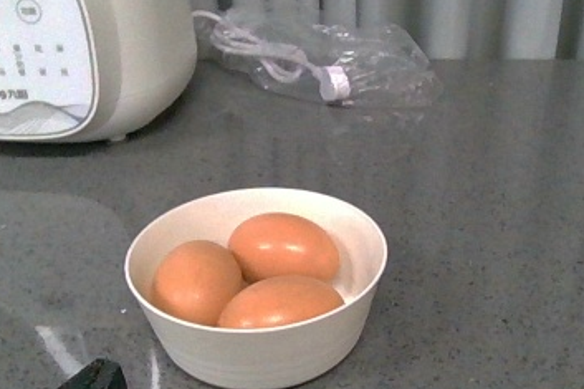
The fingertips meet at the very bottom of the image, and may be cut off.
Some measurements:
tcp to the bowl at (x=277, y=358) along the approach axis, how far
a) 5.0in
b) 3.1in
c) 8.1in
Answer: a
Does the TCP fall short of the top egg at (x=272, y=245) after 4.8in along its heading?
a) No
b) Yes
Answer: b
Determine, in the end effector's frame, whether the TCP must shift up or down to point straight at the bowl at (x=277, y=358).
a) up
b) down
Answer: b
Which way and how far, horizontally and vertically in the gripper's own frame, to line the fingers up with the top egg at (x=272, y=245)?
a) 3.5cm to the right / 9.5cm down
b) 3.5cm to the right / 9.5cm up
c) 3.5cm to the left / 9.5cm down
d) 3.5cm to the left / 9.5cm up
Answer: c
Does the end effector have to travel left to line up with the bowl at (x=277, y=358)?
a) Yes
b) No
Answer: a
